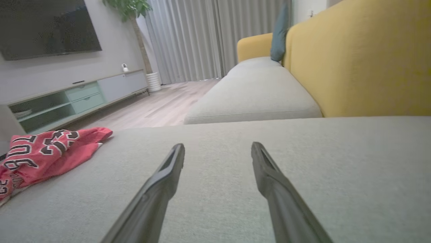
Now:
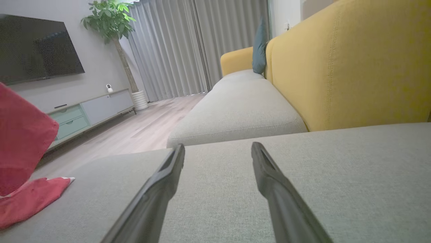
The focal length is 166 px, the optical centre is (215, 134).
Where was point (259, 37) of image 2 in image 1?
[280, 23]
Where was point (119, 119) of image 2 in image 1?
[132, 100]
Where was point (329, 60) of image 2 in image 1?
[353, 48]
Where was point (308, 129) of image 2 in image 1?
[323, 116]
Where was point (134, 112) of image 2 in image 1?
[147, 94]
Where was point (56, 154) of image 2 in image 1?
[73, 128]
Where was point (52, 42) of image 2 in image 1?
[72, 18]
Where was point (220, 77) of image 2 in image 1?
[235, 63]
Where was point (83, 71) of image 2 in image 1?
[100, 49]
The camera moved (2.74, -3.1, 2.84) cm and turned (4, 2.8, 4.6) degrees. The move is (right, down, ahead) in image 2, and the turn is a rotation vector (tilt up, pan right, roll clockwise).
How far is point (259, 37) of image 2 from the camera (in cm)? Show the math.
In image 1: (280, 23)
Lens distortion: small
Corrected for the turn = (280, 23) rotated by (-4, -2.8, -4.6) degrees = (260, 36)
Disparity in x = 260 − 259 = 1 px, too small to triangulate
Estimated depth ≈ 168.5 cm
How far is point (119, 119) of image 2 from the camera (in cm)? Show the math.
In image 1: (132, 100)
Lens distortion: small
Corrected for the turn = (132, 100) rotated by (-4, -2.8, -4.6) degrees = (120, 118)
Disparity in x = 120 − 119 = 1 px, too small to triangulate
Estimated depth ≈ 304.9 cm
